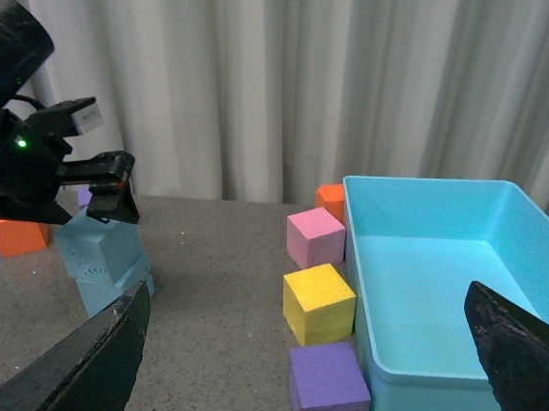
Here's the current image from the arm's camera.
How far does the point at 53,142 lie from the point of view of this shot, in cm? Its depth is about 33.9 cm.
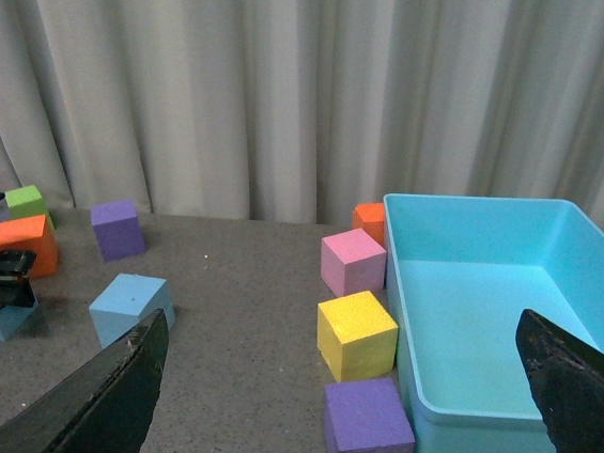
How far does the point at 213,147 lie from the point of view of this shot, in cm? Its depth is about 64.1 cm.
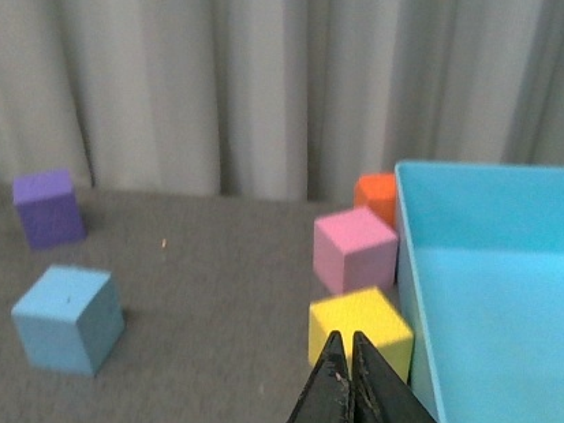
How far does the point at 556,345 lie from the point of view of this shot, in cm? Its depth is about 46.5 cm.
